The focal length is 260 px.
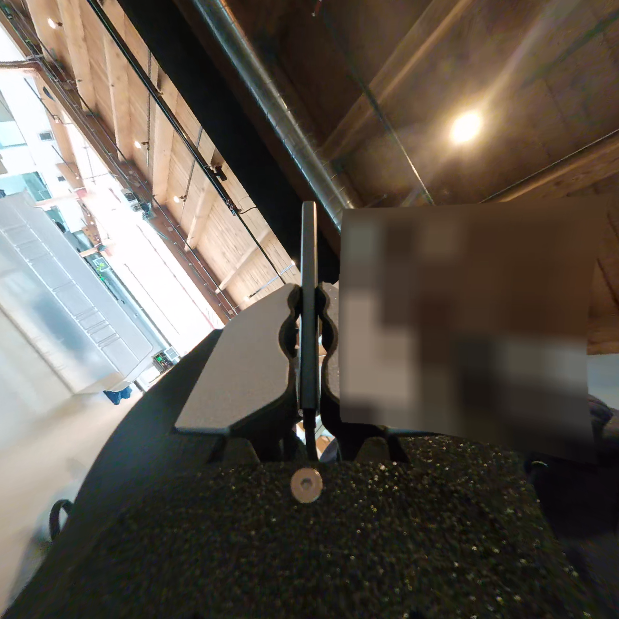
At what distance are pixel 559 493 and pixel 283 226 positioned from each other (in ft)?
8.43

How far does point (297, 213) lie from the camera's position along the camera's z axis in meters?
2.65

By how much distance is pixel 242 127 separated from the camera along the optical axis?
8.180 feet

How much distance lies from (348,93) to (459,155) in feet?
3.79

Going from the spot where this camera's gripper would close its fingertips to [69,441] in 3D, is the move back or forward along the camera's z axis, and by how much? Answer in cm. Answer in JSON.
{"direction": "forward", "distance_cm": 7.6}

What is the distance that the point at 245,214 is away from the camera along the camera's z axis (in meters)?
4.39

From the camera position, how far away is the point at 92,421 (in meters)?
0.32

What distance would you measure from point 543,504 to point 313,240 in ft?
0.96

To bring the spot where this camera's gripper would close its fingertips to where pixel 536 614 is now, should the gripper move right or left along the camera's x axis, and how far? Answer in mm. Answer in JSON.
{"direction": "right", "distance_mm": 32}

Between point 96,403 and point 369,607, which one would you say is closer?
point 369,607

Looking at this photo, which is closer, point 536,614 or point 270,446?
point 536,614

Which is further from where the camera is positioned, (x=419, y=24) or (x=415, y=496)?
(x=419, y=24)

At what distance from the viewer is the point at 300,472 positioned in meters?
0.05

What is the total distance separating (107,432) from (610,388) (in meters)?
2.55

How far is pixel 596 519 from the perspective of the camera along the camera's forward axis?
0.651 feet

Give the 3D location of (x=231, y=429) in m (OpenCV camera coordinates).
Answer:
(-0.019, 0.029, 0.062)

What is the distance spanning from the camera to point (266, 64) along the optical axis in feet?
6.77

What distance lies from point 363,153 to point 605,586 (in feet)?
9.94

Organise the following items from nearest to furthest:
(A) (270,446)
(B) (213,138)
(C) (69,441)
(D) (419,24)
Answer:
1. (A) (270,446)
2. (C) (69,441)
3. (D) (419,24)
4. (B) (213,138)

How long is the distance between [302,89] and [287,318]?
11.064 feet

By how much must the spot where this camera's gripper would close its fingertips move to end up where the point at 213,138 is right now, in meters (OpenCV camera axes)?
(-0.867, -1.538, 2.215)

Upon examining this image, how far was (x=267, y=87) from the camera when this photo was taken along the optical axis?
2.05 meters

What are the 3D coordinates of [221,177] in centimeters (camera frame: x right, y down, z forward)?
(-132.6, -198.2, 389.0)

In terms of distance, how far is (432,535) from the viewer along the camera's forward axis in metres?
0.04

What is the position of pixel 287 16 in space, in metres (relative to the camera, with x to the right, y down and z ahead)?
(-0.200, -2.650, 2.347)

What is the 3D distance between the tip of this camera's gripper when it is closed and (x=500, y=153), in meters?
2.53

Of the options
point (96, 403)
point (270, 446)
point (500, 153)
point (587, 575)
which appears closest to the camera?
point (270, 446)
